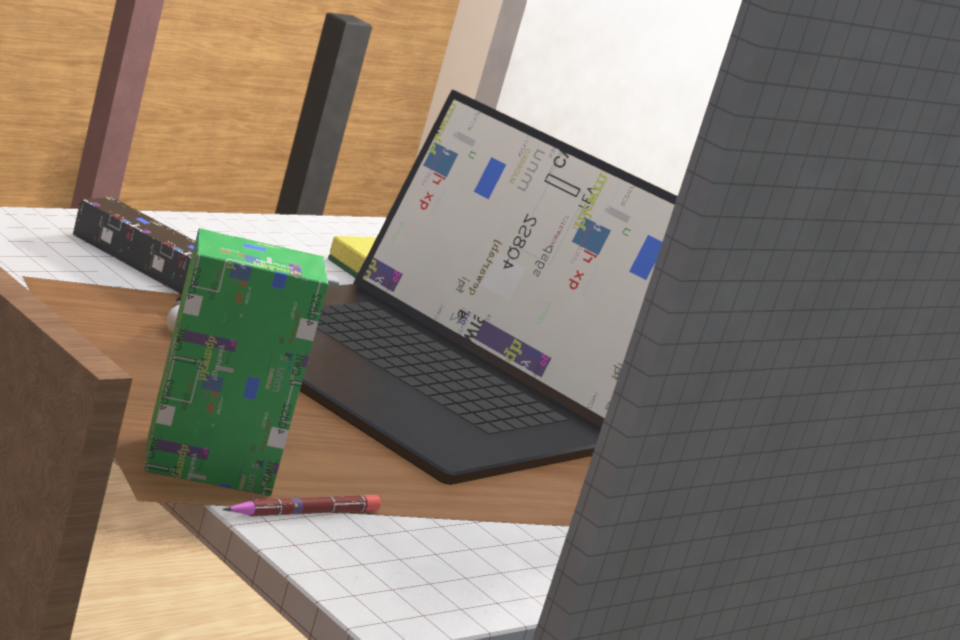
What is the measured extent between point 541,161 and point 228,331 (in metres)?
0.529

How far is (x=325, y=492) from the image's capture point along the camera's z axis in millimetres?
1419

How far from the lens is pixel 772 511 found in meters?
1.167

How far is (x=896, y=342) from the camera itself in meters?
1.178

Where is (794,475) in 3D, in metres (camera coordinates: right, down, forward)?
(0.197, 0.097, 1.166)

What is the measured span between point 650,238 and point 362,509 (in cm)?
44.1

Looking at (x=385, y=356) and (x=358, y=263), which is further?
(x=358, y=263)

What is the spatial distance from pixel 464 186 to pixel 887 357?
0.715 m

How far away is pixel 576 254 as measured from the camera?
1736 millimetres

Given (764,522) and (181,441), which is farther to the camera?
(181,441)

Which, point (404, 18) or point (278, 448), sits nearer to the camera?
point (278, 448)

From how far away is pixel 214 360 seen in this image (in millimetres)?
1342

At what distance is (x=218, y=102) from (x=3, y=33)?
0.684m

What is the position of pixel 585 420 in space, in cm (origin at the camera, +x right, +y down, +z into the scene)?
(9.5, 9.1, 168.8)

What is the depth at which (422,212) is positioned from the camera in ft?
6.042

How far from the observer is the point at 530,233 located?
176.8 centimetres

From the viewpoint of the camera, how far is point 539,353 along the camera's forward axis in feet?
5.687
